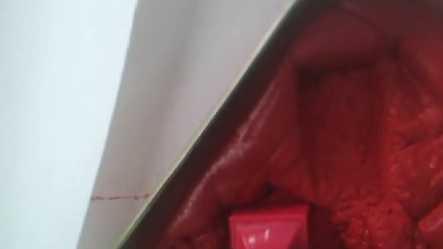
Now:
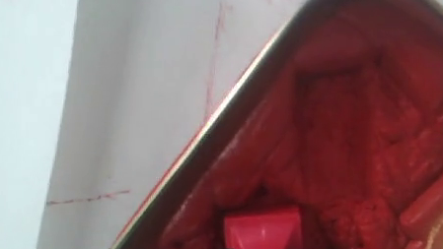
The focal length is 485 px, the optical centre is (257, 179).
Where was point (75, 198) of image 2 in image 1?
[123, 194]
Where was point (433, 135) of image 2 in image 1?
moved
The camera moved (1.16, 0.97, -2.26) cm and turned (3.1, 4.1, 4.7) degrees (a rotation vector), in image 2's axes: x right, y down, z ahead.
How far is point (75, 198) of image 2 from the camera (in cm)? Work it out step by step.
In image 1: (123, 194)
Lens distortion: small
Without the rotation = (123, 194) rotated by (-3.1, -4.1, -4.7) degrees = (87, 234)
Shift in y = 234 − 198 = 36 px
Pixels from centre = 234 − 179 = 55 px
Depth = (focal length × move down − pixels from centre × move ahead) ÷ shift = (485 × 0.97 − 55 × (-2.26)) ÷ 36 = (470.45 − (-124.3)) ÷ 36 = 594.75 ÷ 36 = 16.5 cm
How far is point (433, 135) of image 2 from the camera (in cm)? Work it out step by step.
In image 1: it moved, so can't triangulate
Depth by eye ≈ 14.2 cm
